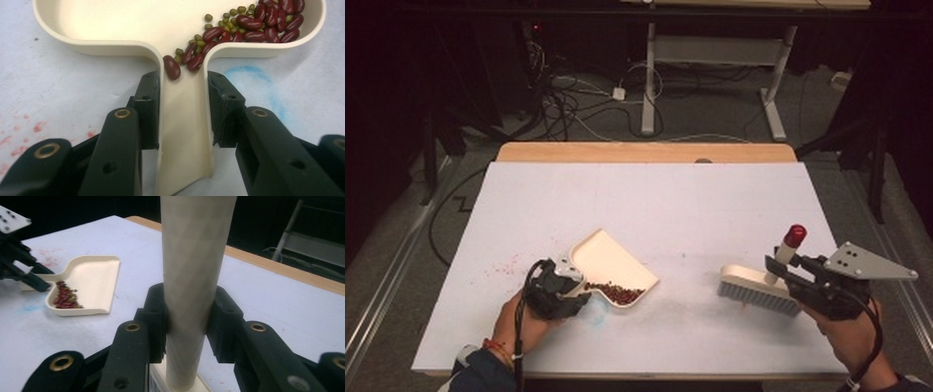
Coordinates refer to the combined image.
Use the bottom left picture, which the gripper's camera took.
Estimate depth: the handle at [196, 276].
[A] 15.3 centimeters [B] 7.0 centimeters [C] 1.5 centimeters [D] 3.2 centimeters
B
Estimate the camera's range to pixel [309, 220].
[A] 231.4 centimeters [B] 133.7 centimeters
B
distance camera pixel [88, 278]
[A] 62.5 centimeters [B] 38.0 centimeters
B
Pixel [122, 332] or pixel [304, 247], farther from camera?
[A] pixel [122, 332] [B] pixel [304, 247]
B
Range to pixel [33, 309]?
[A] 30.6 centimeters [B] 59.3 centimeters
A
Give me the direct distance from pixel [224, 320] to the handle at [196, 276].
2.2 centimeters
